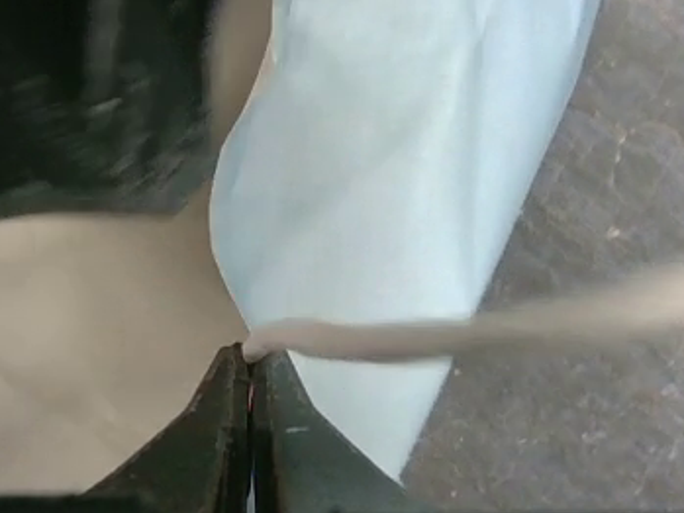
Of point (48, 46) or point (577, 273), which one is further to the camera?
point (577, 273)

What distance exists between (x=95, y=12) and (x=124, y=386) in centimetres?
17.9

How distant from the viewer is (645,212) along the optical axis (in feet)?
1.142

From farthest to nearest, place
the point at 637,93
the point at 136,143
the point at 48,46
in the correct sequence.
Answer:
the point at 637,93
the point at 136,143
the point at 48,46

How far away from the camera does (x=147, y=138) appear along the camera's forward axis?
94 mm

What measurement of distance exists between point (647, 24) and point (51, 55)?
31.9 cm

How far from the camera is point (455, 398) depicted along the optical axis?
385mm

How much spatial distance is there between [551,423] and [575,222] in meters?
0.096

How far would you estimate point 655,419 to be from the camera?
35.8cm

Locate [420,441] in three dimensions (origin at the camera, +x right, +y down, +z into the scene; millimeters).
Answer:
(39, 93, 393)

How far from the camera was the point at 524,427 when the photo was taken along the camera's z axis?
14.82 inches

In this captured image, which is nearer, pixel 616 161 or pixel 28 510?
pixel 28 510

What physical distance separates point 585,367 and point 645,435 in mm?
40

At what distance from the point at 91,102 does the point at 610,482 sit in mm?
346

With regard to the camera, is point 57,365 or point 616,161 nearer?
point 57,365

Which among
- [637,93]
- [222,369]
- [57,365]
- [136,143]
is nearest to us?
[136,143]

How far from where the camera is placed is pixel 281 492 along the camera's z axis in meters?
0.080

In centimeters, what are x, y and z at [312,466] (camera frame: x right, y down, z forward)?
(-0.3, 2.4, 8.7)

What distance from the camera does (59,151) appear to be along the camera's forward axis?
0.258 feet

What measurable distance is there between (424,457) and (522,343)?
0.077 m

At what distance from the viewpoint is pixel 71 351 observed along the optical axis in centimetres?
23.0

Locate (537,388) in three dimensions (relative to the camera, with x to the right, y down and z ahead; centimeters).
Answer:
(9.1, 6.2, 37.2)

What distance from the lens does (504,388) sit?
1.235 feet
